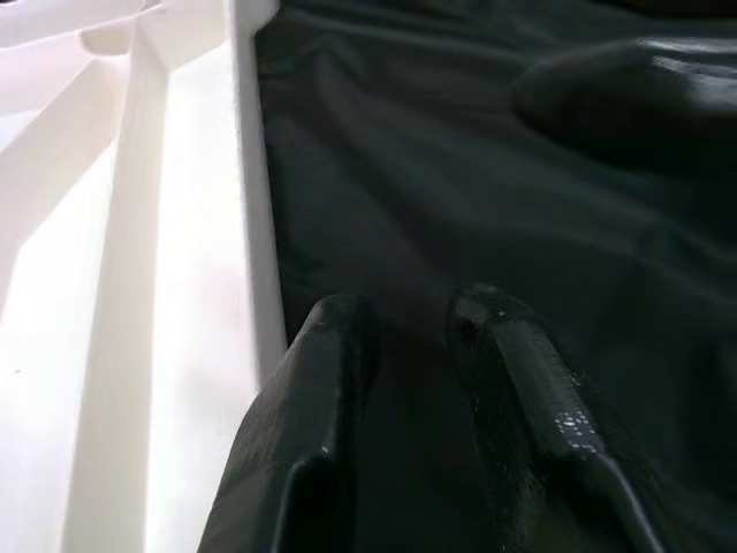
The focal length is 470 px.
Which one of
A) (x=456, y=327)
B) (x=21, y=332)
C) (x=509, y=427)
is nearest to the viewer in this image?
(x=509, y=427)

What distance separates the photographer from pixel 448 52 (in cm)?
23.5

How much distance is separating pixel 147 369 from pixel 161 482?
3.1cm

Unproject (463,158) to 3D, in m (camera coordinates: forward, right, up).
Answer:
(0.189, 0.037, 0.047)

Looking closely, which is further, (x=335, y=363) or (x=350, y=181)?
(x=350, y=181)

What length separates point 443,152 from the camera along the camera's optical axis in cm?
19.3

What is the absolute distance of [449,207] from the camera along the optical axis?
6.92 inches

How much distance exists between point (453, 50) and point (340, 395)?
8.66 inches

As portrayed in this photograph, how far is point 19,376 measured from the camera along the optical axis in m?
0.13

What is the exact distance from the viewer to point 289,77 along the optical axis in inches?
9.50

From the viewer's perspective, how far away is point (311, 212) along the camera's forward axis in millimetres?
186

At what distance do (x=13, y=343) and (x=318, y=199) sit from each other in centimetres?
11.2

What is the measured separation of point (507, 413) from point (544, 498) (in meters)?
0.01

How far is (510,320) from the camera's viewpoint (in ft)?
0.24

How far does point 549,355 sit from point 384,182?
0.14m

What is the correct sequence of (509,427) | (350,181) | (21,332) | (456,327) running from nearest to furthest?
(509,427) < (456,327) < (21,332) < (350,181)

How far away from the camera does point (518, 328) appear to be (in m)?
0.07

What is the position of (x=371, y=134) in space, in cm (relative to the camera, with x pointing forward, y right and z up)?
(21.0, 0.0, 6.3)

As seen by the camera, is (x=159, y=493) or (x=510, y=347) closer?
(x=510, y=347)

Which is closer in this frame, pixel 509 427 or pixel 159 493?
pixel 509 427

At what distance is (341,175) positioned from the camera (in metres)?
0.20

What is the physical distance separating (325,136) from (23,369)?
14.3cm

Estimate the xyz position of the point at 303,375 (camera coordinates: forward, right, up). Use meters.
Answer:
(0.066, -0.010, -0.014)
